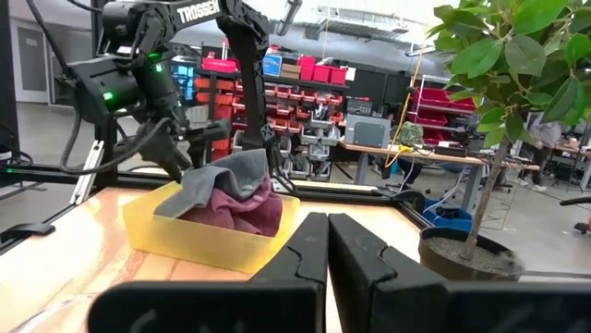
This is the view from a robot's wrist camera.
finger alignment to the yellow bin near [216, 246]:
Left by 5.0 inches, down by 7.9 inches.
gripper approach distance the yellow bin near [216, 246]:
10.4 inches.
